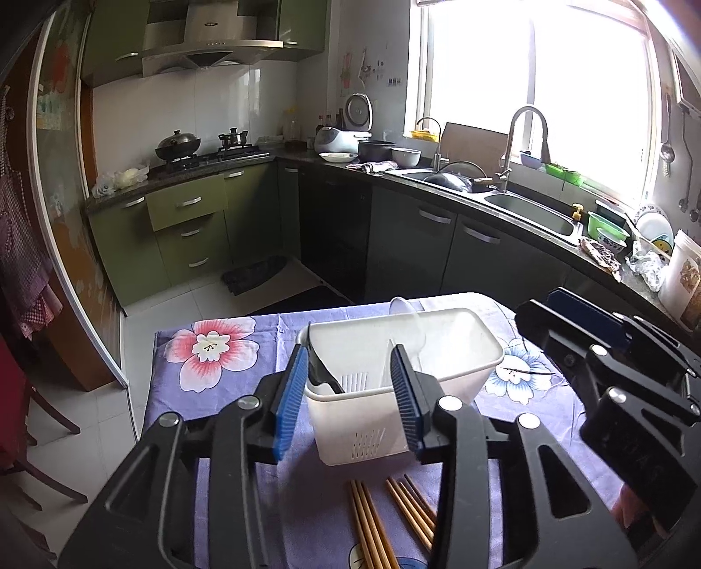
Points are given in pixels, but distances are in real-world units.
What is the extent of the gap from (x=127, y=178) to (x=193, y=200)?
1.853 feet

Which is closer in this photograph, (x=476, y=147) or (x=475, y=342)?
(x=475, y=342)

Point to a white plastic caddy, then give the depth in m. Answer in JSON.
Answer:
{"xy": [363, 433], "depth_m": 0.190}

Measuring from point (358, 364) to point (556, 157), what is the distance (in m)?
1.435

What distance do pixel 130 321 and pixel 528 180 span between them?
96.97 inches

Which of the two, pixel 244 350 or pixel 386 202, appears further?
pixel 386 202

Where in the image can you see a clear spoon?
(407, 315)

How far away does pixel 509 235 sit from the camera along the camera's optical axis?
2.260 feet

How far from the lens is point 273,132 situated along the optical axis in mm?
2010

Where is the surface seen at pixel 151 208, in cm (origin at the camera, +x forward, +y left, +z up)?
(115.0, 108.5, 43.2)

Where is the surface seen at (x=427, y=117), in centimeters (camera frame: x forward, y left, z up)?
(133.0, -47.2, 101.0)

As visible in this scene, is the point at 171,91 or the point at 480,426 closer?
the point at 480,426

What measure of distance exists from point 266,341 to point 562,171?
1.335 metres

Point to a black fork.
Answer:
[322, 372]

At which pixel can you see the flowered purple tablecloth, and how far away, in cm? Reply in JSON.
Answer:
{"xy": [219, 346], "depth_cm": 37.6}

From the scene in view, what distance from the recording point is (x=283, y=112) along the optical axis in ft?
6.453

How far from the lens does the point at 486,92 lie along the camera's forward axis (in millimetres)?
1065

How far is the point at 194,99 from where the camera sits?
4.658ft

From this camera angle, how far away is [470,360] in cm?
20.7

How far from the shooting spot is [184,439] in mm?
60

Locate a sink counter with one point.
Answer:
(525, 215)

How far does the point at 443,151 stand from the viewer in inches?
49.17
